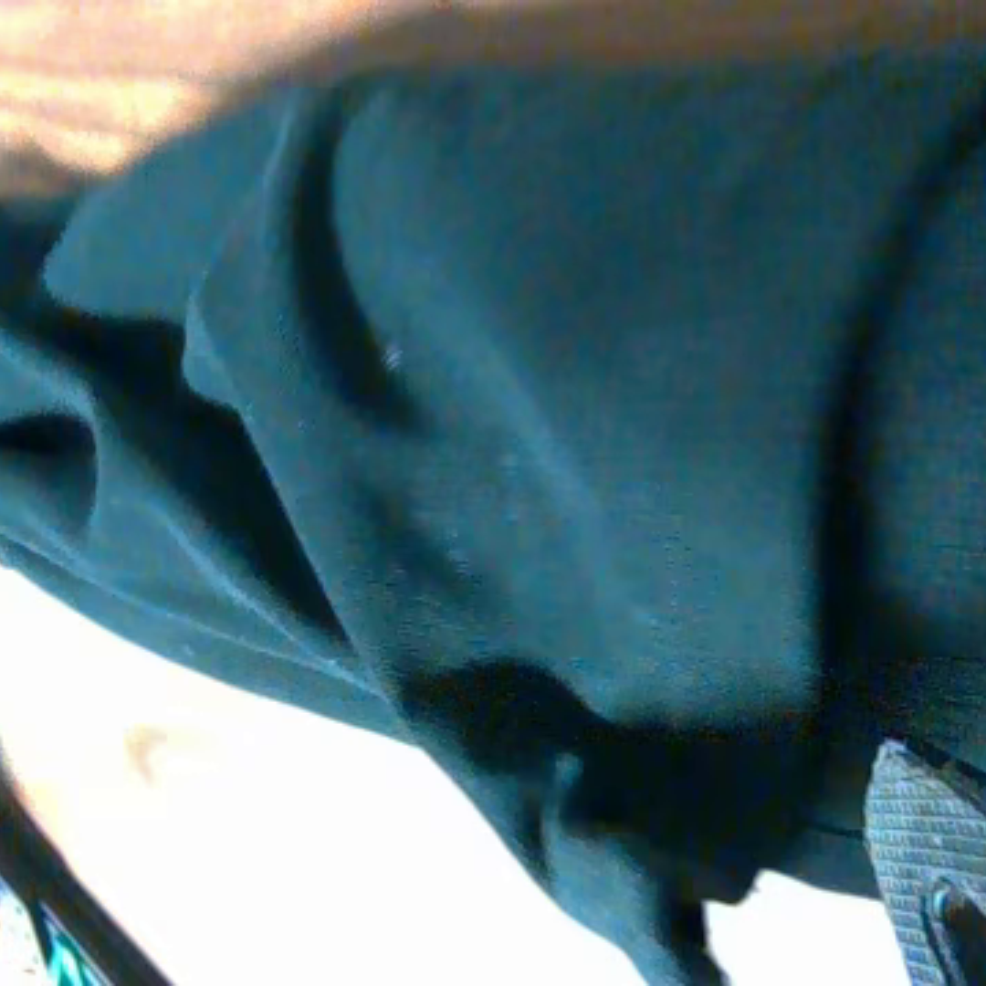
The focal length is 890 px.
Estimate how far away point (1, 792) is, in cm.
59.1
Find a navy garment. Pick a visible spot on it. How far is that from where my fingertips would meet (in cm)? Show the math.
Where the fingertips would meet: at (419, 815), depth: about 9.5 cm
Navy garment: at (664, 428), depth: about 10.1 cm
Forward = object depth - fingertip depth = 10.1 - 9.5 = 0.6 cm
Right of the fingertips: about 2.8 cm
Down from the fingertips: about -4.2 cm
Total distance = sqrt(forward^2 + right^2 + down^2) = sqrt(0.6^2 + 2.8^2 + (-4.2)^2) = 5.1 cm
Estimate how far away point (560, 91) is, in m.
0.115
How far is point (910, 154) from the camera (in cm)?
7.9
